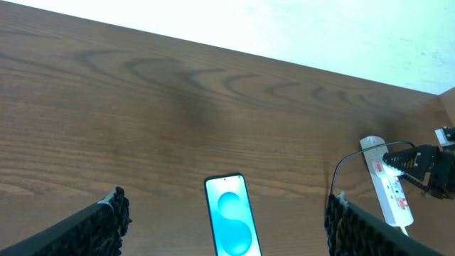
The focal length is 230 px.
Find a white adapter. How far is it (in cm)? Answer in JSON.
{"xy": [397, 213], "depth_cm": 49.3}
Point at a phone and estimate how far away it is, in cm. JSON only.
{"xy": [236, 240], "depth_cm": 38.0}
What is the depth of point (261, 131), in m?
0.498
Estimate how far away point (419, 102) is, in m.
0.762
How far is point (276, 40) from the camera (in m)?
0.556
